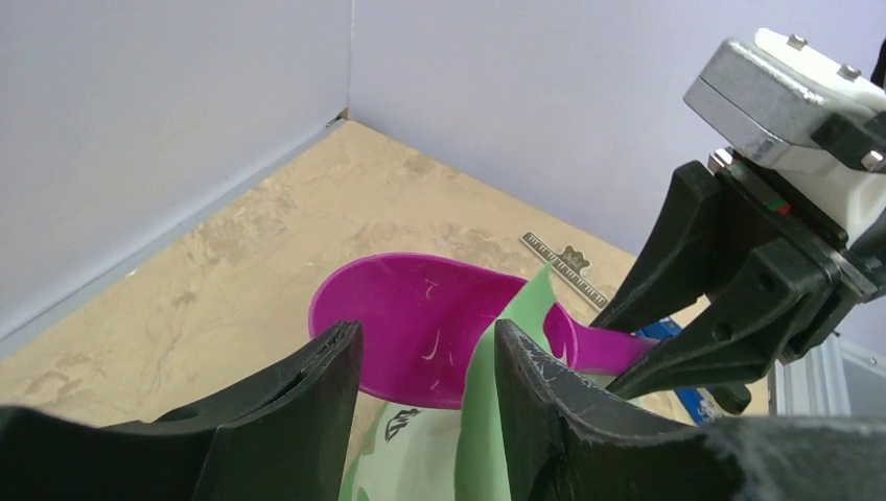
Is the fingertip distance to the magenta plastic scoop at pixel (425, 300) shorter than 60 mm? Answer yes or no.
yes

